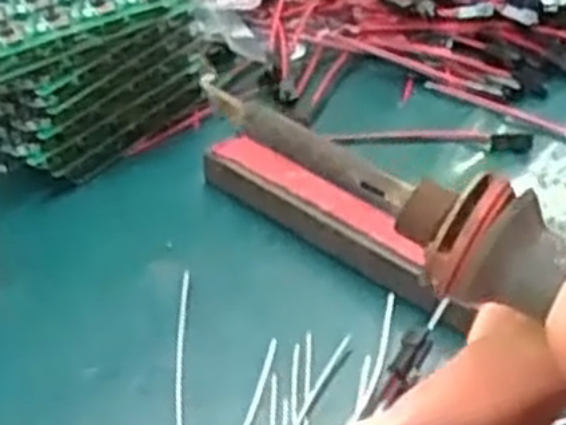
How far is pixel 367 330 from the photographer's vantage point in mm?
365

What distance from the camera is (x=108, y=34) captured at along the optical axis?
1.466 feet

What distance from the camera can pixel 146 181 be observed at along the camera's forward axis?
17.68 inches

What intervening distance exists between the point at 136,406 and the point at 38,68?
0.167 m

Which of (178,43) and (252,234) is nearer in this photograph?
(252,234)

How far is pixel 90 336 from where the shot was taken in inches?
14.39

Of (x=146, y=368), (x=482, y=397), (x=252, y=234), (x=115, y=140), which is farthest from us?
(x=115, y=140)

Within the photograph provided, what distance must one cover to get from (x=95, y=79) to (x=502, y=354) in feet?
0.927

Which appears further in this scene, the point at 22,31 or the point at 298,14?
the point at 298,14

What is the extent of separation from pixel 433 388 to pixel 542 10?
0.338 m

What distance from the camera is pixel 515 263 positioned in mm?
207

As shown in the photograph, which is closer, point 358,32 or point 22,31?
point 22,31

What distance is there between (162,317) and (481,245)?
194 mm

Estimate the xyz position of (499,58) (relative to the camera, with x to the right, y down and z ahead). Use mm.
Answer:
(105, -75, 514)

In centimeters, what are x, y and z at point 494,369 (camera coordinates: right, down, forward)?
(4.4, 3.3, 21.6)

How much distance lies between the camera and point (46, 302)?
0.381 m

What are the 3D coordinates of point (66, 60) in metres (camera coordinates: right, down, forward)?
(-0.093, -0.065, 0.439)

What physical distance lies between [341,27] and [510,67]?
91 millimetres

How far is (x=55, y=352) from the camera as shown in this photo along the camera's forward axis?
1.171ft

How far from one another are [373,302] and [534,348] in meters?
0.164

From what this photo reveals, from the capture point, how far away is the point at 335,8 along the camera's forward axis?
1.796 feet

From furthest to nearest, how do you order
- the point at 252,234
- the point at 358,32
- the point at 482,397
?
1. the point at 358,32
2. the point at 252,234
3. the point at 482,397

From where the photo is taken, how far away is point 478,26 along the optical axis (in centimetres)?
52.1
